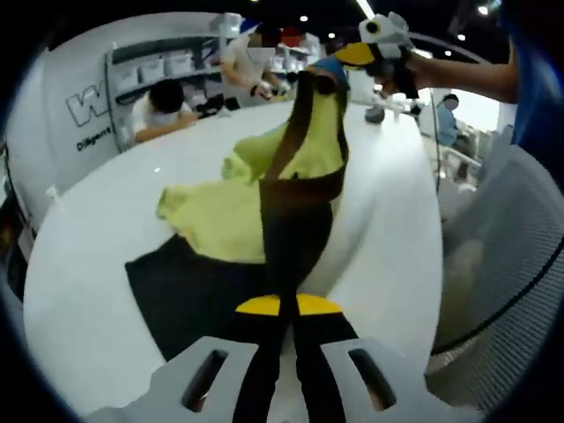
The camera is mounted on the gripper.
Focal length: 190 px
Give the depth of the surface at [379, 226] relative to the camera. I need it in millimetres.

211 millimetres or so.

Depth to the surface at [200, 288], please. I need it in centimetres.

I'd estimate 14.7 centimetres.

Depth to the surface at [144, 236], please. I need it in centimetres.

Estimated at 20.2 centimetres.

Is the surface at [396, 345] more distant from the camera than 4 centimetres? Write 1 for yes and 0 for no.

1

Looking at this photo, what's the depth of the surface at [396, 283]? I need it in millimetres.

Somewhere near 148 millimetres.

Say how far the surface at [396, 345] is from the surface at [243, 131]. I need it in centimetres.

My estimate is 68.1 centimetres.

